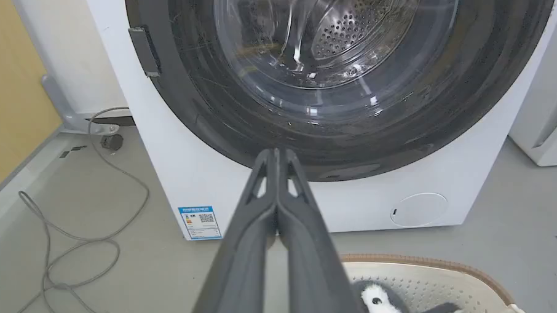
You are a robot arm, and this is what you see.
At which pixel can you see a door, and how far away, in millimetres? (181, 74), 385 mm
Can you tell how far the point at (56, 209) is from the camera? It's roughly 831 mm from the lens.
